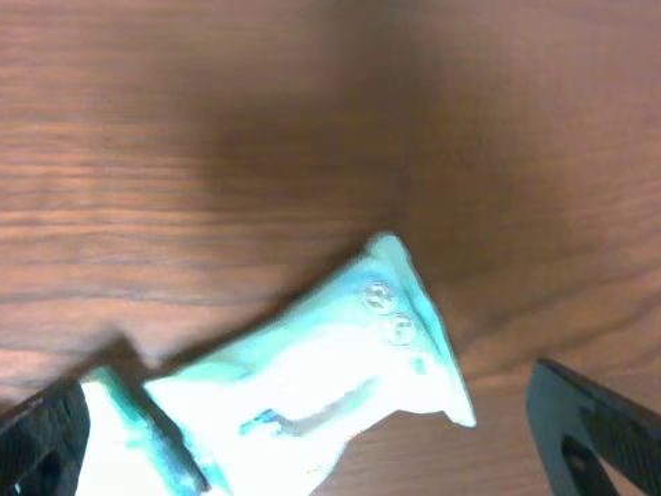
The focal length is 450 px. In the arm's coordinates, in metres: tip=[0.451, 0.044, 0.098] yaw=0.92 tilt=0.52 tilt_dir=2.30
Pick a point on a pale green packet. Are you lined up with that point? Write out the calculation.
Pale green packet: at (347, 363)
Where the gripper would land: (275, 354)
Error right in the picture ≈ 0.027 m
Error up in the picture ≈ -0.003 m
Picture right, in the arm's axes = (cos(yaw), sin(yaw)) = (cos(0.92), sin(0.92)) = (0.606, 0.796)
Picture up, in the arm's axes = (-sin(yaw), cos(yaw)) = (-0.796, 0.606)
Move = error right × picture right + error up × picture up = 0.027 × (0.606, 0.796) + (-0.003) × (-0.796, 0.606) = (0.019, 0.020) m
Target = tip + move = (0.451, 0.044) + (0.019, 0.020) = (0.470, 0.064) m
Length of the move = √(0.019² + 0.020²) = 0.028 m
Lined up (within 0.02 m)? 0.028 ≥ 0.02, so no
